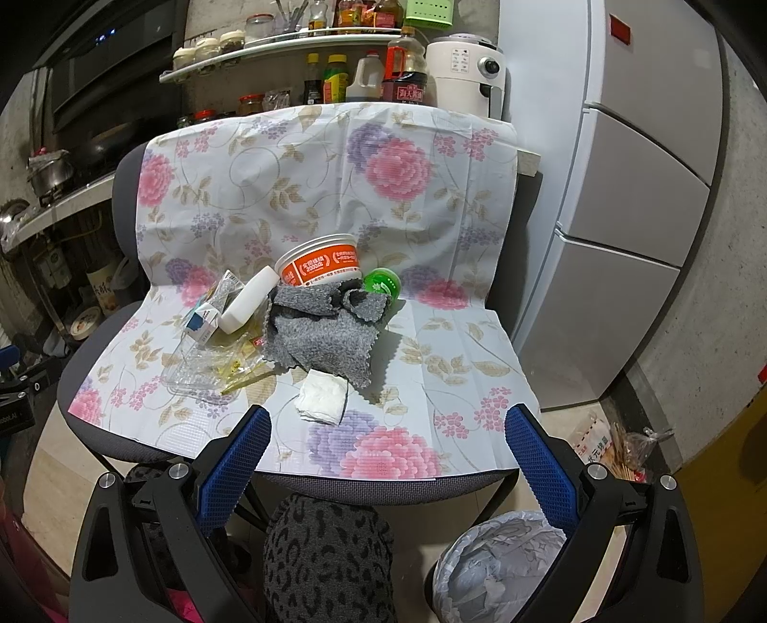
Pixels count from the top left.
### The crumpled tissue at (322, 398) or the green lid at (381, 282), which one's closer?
the crumpled tissue

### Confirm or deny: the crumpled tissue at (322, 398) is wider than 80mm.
no

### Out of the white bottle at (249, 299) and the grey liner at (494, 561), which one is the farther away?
the grey liner

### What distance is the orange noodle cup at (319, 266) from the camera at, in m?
about 0.412m

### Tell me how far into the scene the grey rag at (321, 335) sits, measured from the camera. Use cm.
about 36.1cm

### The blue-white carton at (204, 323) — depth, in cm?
about 35.8cm

